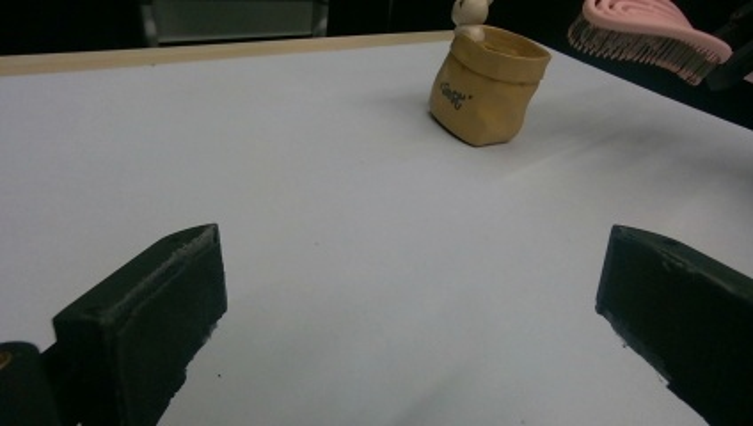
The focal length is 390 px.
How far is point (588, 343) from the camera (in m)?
0.193
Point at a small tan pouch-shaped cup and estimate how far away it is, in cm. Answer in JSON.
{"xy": [492, 68], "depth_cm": 28.3}
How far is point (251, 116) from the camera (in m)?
0.301
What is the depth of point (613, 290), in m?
0.084
